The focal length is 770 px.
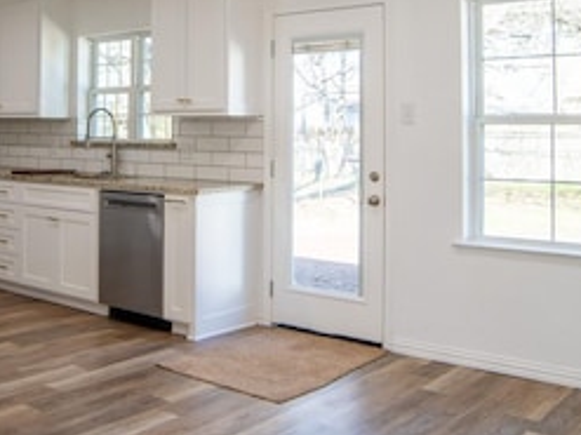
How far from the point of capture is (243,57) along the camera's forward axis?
15.5 feet

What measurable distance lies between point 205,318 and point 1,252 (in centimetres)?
197

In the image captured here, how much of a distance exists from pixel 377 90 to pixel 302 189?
80 centimetres

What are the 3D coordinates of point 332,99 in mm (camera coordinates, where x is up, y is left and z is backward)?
(724, -250, -4689)

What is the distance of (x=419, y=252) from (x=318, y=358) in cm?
81

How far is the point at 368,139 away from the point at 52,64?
2769mm

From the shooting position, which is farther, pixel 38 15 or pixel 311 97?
pixel 38 15

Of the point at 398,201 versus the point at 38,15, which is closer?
the point at 398,201

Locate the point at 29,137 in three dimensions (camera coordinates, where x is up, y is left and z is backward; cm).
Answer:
(69, 227, -645)

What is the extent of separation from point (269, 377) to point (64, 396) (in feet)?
3.34

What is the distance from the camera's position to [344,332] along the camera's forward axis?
477 centimetres

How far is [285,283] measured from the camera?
501 centimetres

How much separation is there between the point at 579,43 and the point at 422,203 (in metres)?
1.16

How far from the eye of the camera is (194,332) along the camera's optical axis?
465 cm

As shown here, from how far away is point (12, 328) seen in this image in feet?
15.6

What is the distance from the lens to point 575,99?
13.3ft

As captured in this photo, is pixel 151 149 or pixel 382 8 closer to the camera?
pixel 382 8

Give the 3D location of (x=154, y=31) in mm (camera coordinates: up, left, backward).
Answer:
(1240, 911, -4959)

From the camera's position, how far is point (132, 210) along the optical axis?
485cm

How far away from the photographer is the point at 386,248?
4563 millimetres

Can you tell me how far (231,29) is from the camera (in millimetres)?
4629
